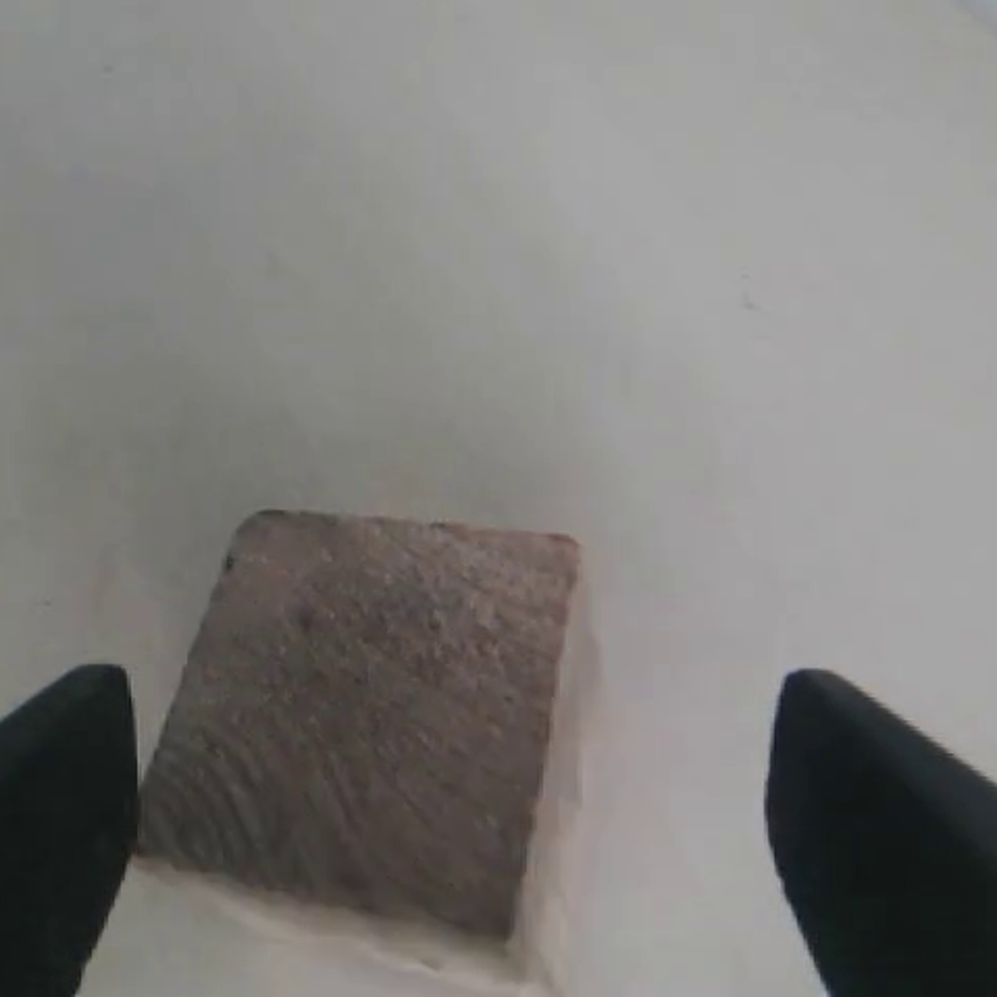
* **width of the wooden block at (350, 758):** 4.3 centimeters.
